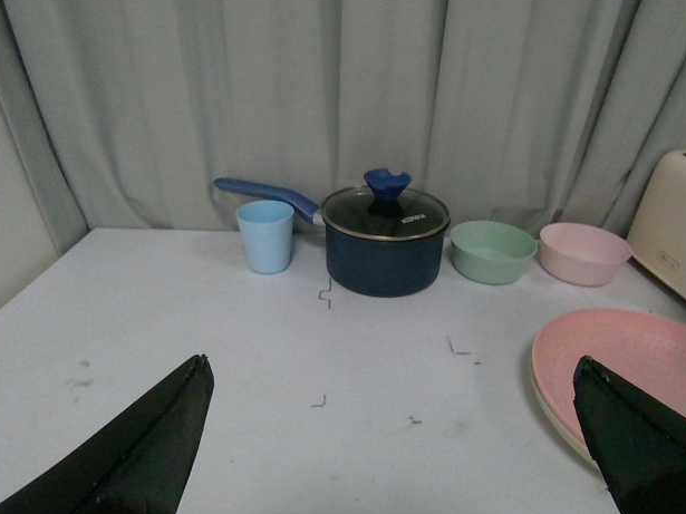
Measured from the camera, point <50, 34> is 54.6 cm away.
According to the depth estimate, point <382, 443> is 38.9 cm from the camera.
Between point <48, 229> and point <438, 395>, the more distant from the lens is point <48, 229>.
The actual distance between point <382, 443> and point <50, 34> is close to 60.8 cm.
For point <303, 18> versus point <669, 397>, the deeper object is point <303, 18>.
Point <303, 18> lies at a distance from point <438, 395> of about 46.3 cm.
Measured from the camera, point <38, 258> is 62.2 cm away.
